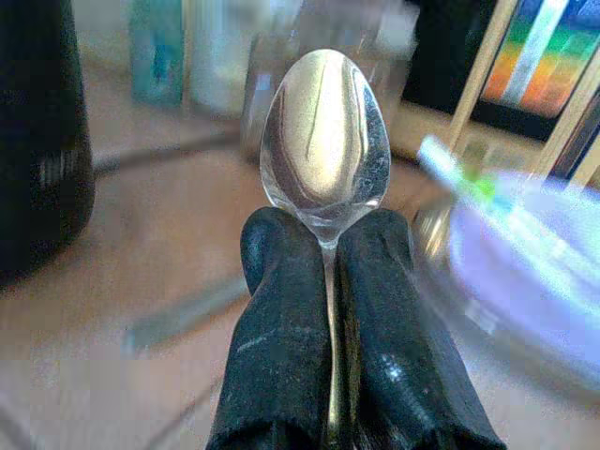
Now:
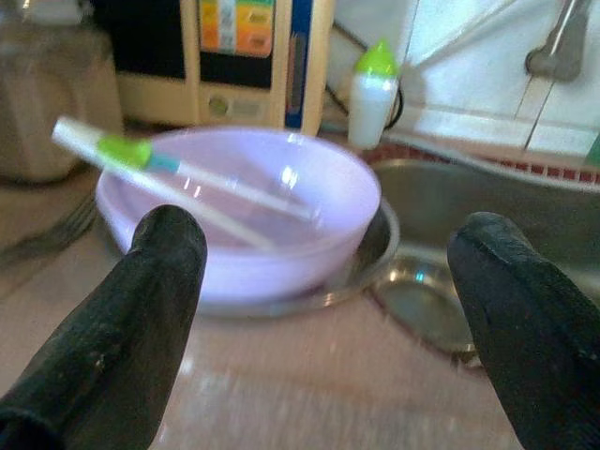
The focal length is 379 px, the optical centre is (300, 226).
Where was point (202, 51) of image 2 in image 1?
[480, 98]
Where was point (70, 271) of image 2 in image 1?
hidden
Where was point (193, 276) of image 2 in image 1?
on the gripper
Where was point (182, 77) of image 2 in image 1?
[451, 116]
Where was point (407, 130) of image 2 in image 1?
out of view
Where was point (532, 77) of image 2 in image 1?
out of view
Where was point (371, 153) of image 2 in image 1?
out of view
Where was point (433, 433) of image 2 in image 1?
out of view
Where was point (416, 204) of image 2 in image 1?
out of view
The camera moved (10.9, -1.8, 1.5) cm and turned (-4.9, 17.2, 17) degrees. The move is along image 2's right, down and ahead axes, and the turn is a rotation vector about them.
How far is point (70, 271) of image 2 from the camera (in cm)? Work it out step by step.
Match in image 1: hidden, so can't triangulate
Depth by eye ≈ 22.8 cm
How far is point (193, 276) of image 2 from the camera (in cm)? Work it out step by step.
Match in image 1: it moves with the camera, so can't triangulate
Depth by eye ≈ 8.9 cm
